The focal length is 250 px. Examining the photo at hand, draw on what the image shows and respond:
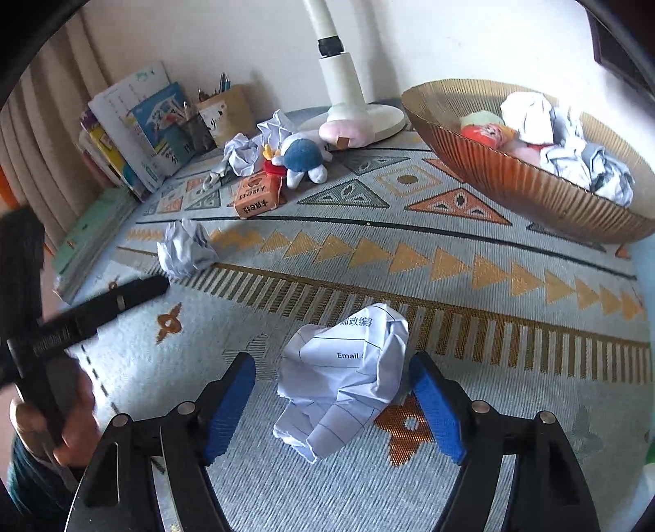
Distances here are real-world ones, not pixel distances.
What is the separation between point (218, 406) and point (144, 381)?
0.155m

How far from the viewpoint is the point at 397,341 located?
0.295ft

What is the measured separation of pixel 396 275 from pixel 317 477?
126 millimetres

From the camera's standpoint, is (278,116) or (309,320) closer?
(309,320)

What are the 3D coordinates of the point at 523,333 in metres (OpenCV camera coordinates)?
(0.109, 0.025, 0.110)

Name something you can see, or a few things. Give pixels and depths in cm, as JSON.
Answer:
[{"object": "bowl", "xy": [512, 176], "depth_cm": 9.6}, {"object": "printed paper wad", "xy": [348, 377], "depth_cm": 9.4}, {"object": "soft toy", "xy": [487, 127], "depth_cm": 14.6}]

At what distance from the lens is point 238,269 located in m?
0.200

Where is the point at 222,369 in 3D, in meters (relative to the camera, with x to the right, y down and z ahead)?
(-0.070, 0.053, 0.150)

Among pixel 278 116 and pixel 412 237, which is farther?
pixel 278 116

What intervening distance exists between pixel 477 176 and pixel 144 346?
0.295 m

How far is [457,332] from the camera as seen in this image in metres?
0.124

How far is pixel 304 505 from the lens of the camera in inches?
3.64

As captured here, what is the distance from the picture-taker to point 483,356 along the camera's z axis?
11.2 cm

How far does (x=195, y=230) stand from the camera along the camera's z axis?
0.194 m

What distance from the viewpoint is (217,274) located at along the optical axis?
20.5 centimetres

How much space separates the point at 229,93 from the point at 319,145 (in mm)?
307

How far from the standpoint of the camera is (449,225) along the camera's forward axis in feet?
0.549

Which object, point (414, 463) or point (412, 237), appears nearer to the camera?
point (414, 463)
